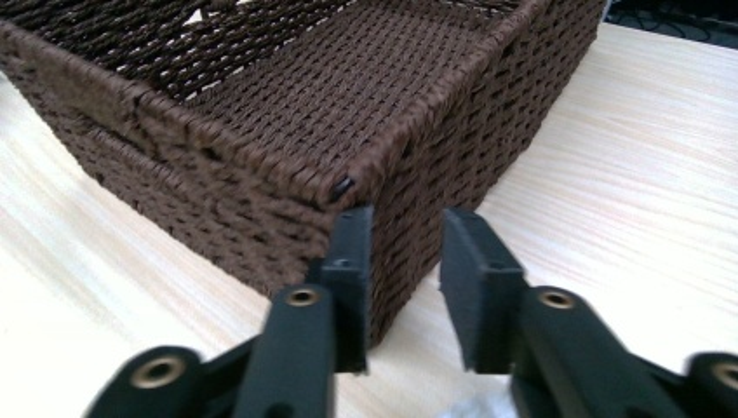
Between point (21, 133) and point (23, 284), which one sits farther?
point (21, 133)

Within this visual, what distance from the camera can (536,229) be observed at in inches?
9.19

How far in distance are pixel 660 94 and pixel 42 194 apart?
1.614 ft

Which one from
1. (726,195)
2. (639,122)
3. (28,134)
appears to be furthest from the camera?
(28,134)

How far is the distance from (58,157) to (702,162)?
0.48 meters

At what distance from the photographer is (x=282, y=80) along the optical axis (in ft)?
1.13

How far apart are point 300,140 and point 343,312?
0.767 ft

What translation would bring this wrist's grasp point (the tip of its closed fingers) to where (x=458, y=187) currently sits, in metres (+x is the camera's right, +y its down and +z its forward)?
(0.037, -0.018, 0.082)

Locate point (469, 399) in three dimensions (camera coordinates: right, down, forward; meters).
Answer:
(0.046, 0.088, 0.174)

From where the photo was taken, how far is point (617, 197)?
0.809 ft

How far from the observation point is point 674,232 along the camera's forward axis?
22.7 centimetres

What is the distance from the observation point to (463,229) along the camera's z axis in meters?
0.09

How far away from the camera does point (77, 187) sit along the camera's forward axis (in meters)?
0.28

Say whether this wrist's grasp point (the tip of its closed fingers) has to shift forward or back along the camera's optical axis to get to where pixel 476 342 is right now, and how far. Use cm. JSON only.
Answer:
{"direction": "back", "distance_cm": 3.6}

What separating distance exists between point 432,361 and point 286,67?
0.29 m

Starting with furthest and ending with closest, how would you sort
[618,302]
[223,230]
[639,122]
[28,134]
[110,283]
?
1. [28,134]
2. [639,122]
3. [110,283]
4. [618,302]
5. [223,230]

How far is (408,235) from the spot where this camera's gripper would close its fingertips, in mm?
52

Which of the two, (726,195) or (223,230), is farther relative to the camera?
(726,195)

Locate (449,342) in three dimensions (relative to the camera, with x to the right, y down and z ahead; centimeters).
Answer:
(4.1, 6.8, 19.1)

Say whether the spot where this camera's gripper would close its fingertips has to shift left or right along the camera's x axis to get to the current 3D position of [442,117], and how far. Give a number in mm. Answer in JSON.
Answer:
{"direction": "right", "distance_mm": 20}

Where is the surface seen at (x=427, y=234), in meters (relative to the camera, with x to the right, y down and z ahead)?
(0.029, 0.012, 0.184)

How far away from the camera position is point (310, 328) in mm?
60

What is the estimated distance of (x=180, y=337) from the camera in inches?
7.85

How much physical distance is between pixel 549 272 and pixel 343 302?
7.02 inches

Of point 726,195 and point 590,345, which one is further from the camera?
point 726,195

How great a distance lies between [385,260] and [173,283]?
14.1 cm

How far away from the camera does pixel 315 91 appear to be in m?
0.33
